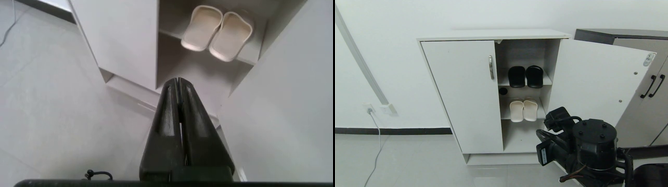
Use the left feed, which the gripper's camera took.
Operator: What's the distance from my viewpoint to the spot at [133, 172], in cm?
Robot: 59 centimeters
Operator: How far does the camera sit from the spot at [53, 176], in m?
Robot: 0.59 meters
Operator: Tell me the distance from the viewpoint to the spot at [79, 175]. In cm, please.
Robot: 59 centimeters
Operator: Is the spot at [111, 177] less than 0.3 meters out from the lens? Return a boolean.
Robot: false
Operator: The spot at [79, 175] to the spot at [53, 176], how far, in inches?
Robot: 4 inches
